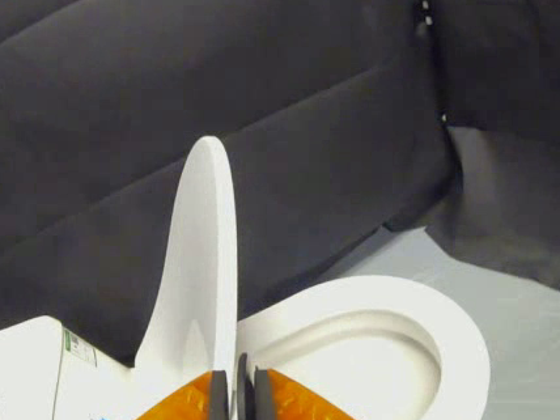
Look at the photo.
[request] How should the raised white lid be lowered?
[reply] Grip it by its edge and lower it slowly so it doesn't slam.
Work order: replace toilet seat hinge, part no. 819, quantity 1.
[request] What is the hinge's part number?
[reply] Part no. 819
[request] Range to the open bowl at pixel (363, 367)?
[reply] ~61.2 cm.
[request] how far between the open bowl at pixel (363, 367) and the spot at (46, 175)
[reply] ~73.0 cm.
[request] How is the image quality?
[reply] The image is a bit soft and grainy, with the white surfaces looking very bright.
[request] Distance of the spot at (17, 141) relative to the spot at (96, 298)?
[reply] ~50.2 cm.
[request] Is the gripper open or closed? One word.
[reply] Closed
